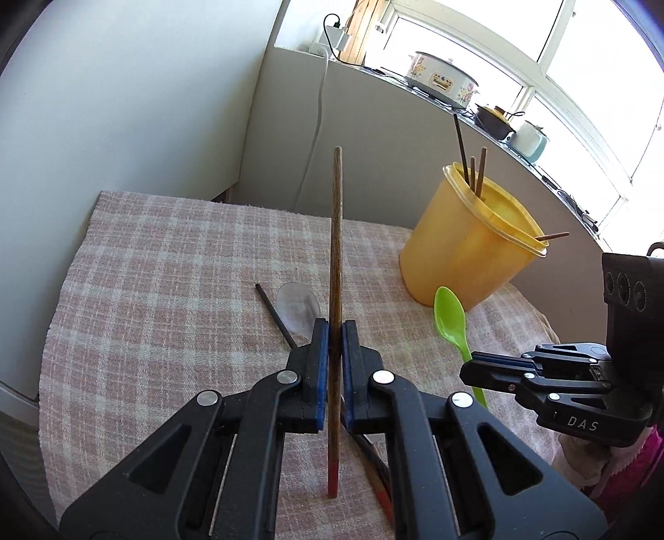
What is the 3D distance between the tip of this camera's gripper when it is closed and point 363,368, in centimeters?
4.7

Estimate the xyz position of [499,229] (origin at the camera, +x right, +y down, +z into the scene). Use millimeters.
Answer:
(143, -28, 184)

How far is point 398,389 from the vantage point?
72 mm

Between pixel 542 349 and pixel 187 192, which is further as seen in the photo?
pixel 187 192

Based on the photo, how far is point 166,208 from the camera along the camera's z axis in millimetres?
241

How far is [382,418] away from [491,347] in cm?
29.4

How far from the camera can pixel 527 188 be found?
0.347 meters

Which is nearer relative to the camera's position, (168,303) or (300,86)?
(168,303)

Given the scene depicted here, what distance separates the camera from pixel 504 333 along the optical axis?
295mm

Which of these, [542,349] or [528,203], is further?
[528,203]

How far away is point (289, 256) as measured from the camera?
0.265 meters

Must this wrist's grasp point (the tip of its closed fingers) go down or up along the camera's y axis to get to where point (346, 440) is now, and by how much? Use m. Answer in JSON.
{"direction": "down", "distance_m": 0.101}

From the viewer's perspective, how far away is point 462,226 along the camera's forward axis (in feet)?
0.690

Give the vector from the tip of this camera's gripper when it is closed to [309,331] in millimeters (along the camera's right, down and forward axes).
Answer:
(-19, 25, 86)

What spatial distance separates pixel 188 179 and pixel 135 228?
193mm

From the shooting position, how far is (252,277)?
0.233m

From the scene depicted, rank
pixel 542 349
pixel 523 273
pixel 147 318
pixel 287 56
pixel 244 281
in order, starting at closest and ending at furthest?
pixel 542 349
pixel 147 318
pixel 244 281
pixel 287 56
pixel 523 273

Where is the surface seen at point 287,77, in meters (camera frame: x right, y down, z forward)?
(-0.080, -0.331, 0.365)

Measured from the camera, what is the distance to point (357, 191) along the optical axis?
0.465 metres

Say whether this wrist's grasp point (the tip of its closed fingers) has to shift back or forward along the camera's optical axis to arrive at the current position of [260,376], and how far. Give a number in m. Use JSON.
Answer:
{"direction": "forward", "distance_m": 0.045}

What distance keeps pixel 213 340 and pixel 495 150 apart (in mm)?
470

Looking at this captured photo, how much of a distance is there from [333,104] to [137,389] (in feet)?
1.517

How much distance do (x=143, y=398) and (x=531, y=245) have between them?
14.11 inches

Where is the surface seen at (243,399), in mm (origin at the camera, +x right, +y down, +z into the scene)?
(-29, 44, 71)

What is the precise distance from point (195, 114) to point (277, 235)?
24.0 centimetres

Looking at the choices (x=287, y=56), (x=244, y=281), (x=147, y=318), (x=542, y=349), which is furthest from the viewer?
(x=287, y=56)

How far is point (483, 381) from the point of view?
132mm
